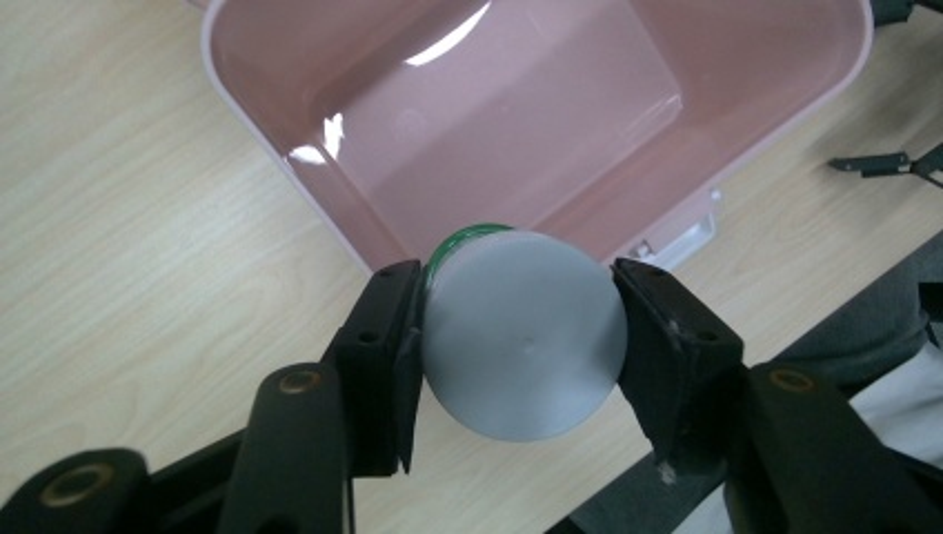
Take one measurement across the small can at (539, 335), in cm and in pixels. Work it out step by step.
True size: about 3.9 cm
Edges: (424, 325), (626, 343)
Size in the image = sqrt((626 - 424)^2 + (343 - 325)^2) = 203 px
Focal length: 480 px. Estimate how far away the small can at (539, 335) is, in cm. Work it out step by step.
Depth = focal length * true size / size in the image = 480 * 3.9 / 203 = 9.2 cm
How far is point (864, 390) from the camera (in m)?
0.40
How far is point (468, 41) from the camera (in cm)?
28.8
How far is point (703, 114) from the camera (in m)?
0.29
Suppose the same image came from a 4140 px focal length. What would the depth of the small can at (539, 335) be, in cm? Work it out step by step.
Depth = focal length * true size / size in the image = 4140 * 3.9 / 203 = 79.5 cm
